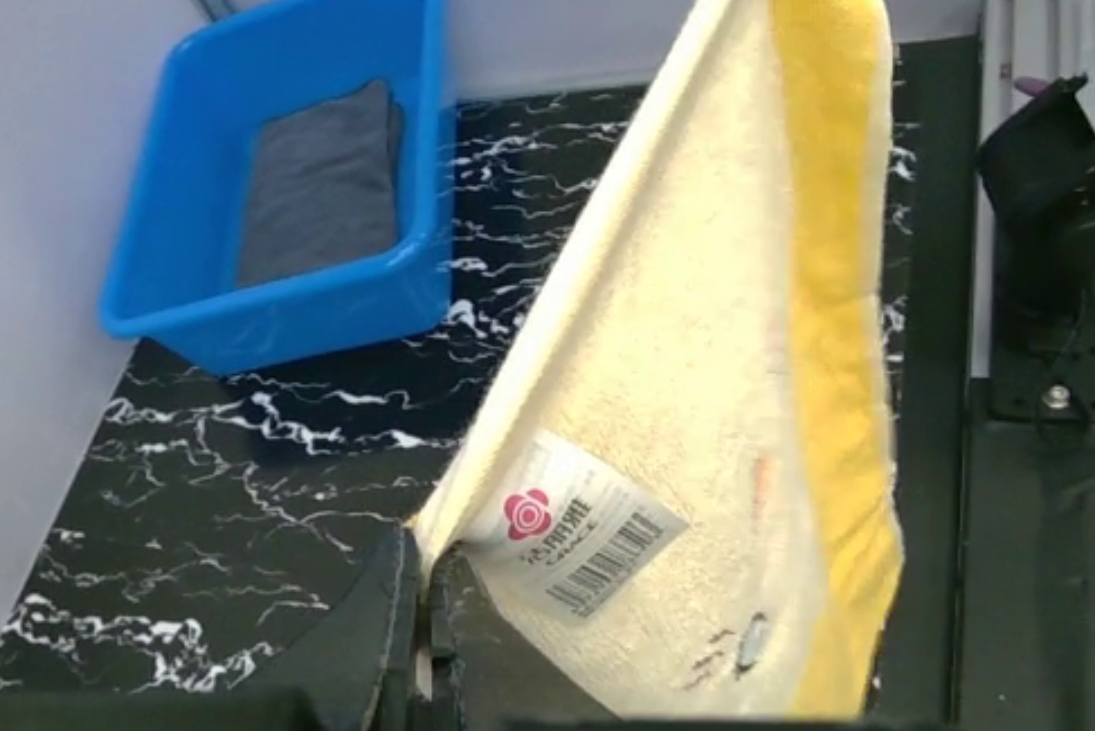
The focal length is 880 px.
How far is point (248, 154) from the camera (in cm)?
96.7
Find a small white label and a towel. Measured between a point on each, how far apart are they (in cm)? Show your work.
Small white label: pixel (565, 529), depth ≈ 15.8 cm
Towel: pixel (626, 513), depth ≈ 16.5 cm
Gap across the image ≈ 1.3 cm
Depth gap = 16.5 − 15.8 = 0.7 cm
Distance = √(gap across the image² + depth gap²) = √(1.3² + 0.7²) = 1.5 cm
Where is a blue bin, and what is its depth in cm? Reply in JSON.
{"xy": [266, 64], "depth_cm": 92.3}
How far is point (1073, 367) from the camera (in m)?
0.542
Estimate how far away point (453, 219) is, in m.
0.817
